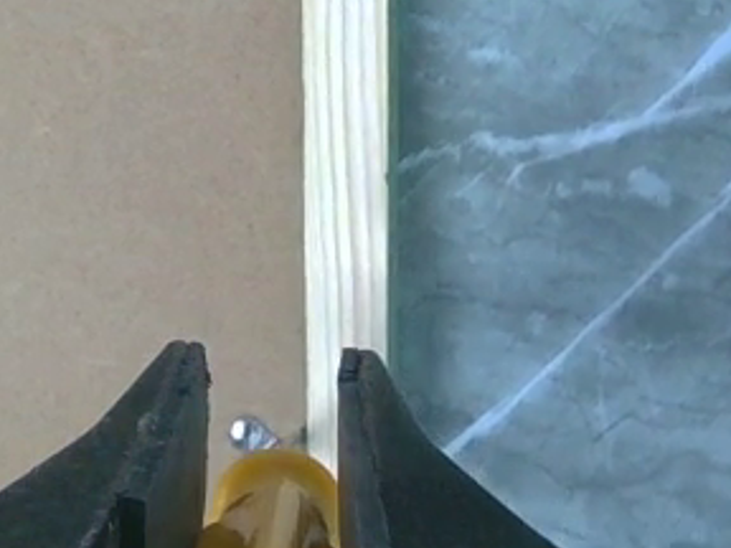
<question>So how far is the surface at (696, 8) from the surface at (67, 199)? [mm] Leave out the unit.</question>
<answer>123</answer>
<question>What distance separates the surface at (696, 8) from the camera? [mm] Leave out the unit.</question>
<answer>200</answer>
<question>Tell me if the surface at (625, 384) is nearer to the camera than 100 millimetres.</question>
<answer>No</answer>
